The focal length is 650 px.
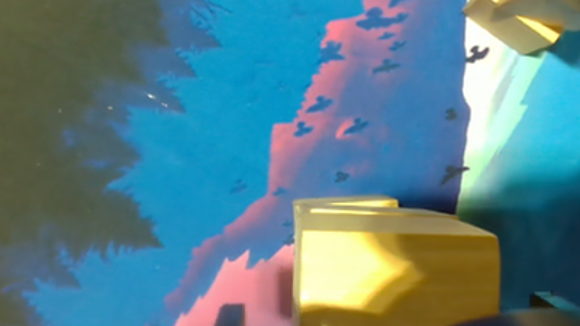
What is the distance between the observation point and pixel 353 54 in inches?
16.87

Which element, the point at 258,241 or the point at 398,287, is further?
the point at 258,241

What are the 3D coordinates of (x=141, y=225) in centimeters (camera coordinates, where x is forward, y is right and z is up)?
(42.3, -9.6, -4.0)

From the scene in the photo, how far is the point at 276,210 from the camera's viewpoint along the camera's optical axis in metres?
0.43

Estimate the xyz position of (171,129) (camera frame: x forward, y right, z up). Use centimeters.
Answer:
(42.3, -7.7, 2.2)

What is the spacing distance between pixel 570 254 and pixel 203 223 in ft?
0.79

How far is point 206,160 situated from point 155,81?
0.06m

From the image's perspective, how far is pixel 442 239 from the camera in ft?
0.65

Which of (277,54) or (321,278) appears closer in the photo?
(321,278)

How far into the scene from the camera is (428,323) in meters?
0.20

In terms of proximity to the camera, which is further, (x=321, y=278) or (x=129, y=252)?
(x=129, y=252)

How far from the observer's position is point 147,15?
1.384ft

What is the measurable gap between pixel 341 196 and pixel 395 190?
35 mm

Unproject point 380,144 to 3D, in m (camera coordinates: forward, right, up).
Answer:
(0.430, 0.059, 0.012)

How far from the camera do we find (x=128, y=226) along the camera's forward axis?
0.42 m

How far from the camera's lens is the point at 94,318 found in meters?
0.42

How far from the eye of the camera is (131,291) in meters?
0.42

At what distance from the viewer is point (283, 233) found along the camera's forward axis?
42.7 centimetres

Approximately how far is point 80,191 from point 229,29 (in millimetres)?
143

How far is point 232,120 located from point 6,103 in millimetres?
146

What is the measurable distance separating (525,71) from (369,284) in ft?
0.95
